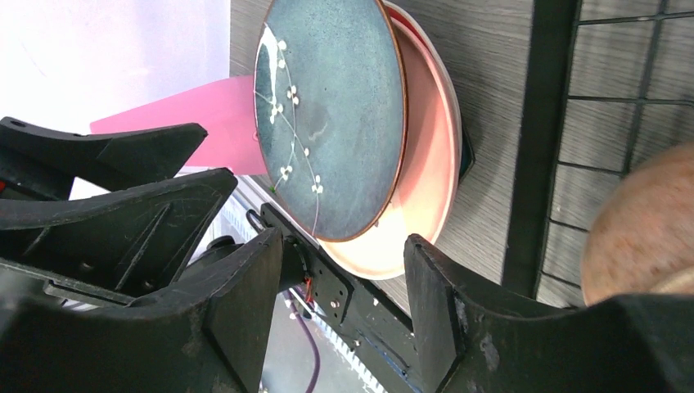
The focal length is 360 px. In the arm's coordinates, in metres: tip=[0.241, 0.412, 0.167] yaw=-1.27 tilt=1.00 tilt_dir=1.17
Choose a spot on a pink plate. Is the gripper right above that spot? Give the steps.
Pink plate: at (415, 214)
Spot straight below the gripper: (513, 179)
Offset right in the picture ≈ -0.041 m
Offset up in the picture ≈ -0.025 m
Picture right, in the arm's axes = (cos(yaw), sin(yaw)) = (cos(-1.27), sin(-1.27)) = (0.296, -0.955)
Picture up, in the arm's axes = (-sin(yaw), cos(yaw)) = (0.955, 0.296)
Move = offset right * picture right + offset up * picture up = -0.041 * (0.296, -0.955) + (-0.025) * (0.955, 0.296) = (-0.036, 0.032) m
Target = tip + move = (0.241, 0.412) + (-0.036, 0.032) = (0.205, 0.444) m
Distance to move = sqrt((-0.036)^2 + 0.032^2) = 0.048 m
Lined up (within 0.02 m)? 0.048 >= 0.02, so no
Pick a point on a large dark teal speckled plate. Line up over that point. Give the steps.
Large dark teal speckled plate: at (331, 97)
Spot straight below the gripper: (513, 179)
Offset right in the picture ≈ -0.130 m
Offset up in the picture ≈ 0.052 m
Picture right, in the arm's axes = (cos(yaw), sin(yaw)) = (cos(-1.27), sin(-1.27)) = (0.296, -0.955)
Picture up, in the arm's axes = (-sin(yaw), cos(yaw)) = (0.955, 0.296)
Move = offset right * picture right + offset up * picture up = -0.130 * (0.296, -0.955) + 0.052 * (0.955, 0.296) = (0.011, 0.140) m
Target = tip + move = (0.241, 0.412) + (0.011, 0.140) = (0.252, 0.552) m
Distance to move = sqrt(0.011^2 + 0.140^2) = 0.140 m
Already lined up (within 0.02 m)? 0.140 >= 0.02, so no
